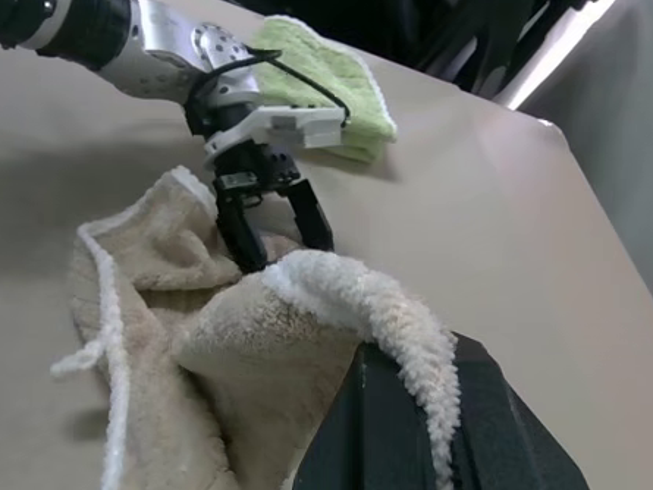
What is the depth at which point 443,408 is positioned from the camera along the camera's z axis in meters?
0.067

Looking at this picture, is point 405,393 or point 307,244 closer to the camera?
point 405,393

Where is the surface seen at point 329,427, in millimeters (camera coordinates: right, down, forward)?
(0, 22, 69)

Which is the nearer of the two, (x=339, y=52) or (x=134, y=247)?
(x=134, y=247)

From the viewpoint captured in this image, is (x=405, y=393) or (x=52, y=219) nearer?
(x=405, y=393)

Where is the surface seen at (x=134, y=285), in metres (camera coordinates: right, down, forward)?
(-0.118, 0.025, 0.361)

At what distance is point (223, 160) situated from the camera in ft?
1.365

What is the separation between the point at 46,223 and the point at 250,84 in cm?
16.8

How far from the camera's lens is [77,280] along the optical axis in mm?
359

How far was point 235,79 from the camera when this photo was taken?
42.0cm

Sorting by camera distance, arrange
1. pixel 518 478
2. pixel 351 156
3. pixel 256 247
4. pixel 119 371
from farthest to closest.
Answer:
pixel 351 156
pixel 256 247
pixel 119 371
pixel 518 478

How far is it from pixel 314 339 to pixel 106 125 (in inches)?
16.26

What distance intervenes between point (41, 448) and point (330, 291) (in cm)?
26.4

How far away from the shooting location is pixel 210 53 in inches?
16.22

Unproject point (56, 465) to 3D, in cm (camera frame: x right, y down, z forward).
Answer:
(-13.7, 11.2, 29.1)

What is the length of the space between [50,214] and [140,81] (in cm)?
10.7

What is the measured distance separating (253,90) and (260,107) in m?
0.036

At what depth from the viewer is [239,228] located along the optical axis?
40.6cm

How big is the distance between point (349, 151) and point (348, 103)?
0.048 meters

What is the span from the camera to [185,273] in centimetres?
37.8

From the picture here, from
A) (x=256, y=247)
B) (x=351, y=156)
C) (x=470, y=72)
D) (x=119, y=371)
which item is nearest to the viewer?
(x=119, y=371)

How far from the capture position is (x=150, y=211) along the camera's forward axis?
38.5 centimetres

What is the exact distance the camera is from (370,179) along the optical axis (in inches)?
23.54
